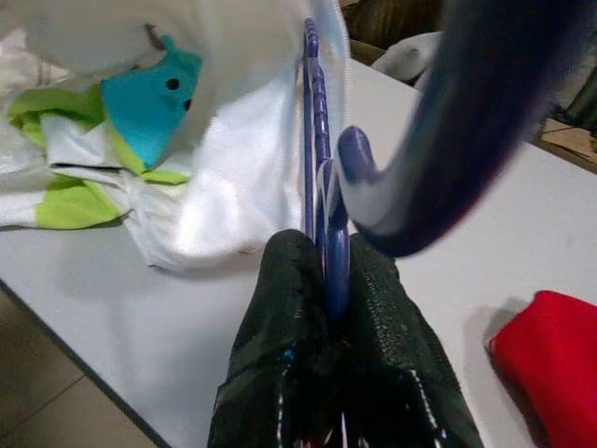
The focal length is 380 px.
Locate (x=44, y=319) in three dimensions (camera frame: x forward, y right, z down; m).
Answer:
(0.219, -0.150, 0.056)

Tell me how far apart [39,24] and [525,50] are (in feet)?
0.969

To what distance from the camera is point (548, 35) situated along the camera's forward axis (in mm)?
40

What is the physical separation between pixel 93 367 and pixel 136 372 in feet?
0.077

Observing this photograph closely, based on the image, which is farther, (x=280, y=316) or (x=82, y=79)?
(x=82, y=79)

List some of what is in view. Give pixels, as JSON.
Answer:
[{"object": "hanger", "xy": [322, 187]}, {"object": "shirt", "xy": [224, 178]}]

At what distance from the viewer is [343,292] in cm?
6.9

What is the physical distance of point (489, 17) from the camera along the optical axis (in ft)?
0.135

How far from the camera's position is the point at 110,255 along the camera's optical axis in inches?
10.15

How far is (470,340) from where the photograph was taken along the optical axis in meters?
0.285

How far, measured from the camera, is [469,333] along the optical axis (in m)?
0.289

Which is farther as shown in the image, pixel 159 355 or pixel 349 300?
pixel 159 355

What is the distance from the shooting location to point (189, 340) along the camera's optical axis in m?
0.229

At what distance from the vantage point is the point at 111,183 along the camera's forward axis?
26.5 centimetres

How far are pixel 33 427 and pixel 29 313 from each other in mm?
771

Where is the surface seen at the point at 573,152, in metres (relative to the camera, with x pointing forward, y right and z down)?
(1.110, 0.809, -0.212)

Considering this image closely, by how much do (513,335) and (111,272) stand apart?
285mm
